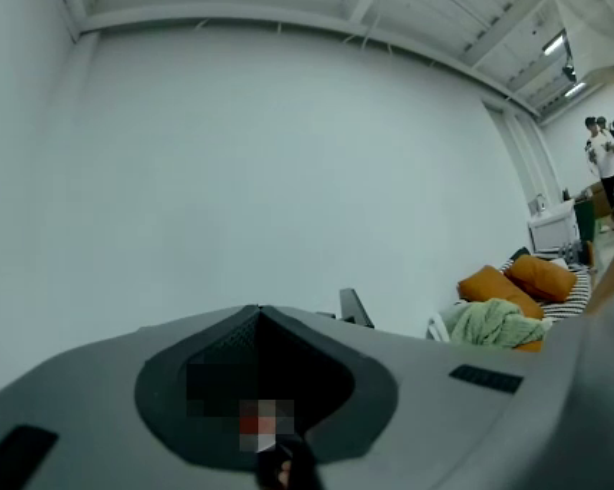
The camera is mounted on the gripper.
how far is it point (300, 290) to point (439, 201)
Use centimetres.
110.2 cm
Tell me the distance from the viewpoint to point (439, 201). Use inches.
53.8 in
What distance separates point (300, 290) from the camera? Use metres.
0.940 m
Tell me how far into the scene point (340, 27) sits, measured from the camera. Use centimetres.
114.4 cm
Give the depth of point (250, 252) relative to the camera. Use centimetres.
86.9 cm
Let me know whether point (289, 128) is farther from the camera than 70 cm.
yes
